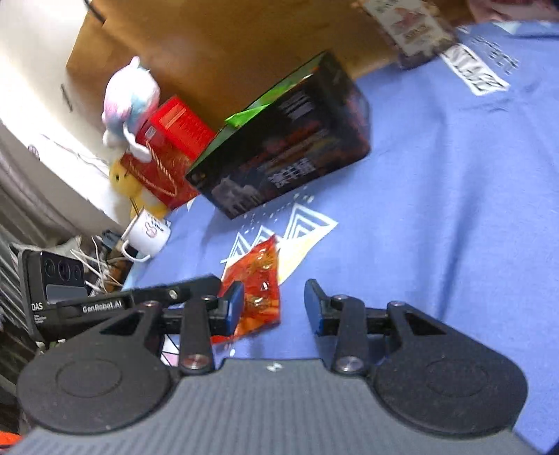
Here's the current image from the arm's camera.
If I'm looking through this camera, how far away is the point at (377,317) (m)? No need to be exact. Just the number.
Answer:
0.09
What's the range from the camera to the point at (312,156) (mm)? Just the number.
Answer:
226
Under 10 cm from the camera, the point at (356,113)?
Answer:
no
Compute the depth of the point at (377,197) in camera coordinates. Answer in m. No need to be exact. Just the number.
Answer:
0.17
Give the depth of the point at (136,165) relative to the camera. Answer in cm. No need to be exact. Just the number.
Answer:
54
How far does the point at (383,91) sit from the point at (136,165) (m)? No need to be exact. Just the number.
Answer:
0.53
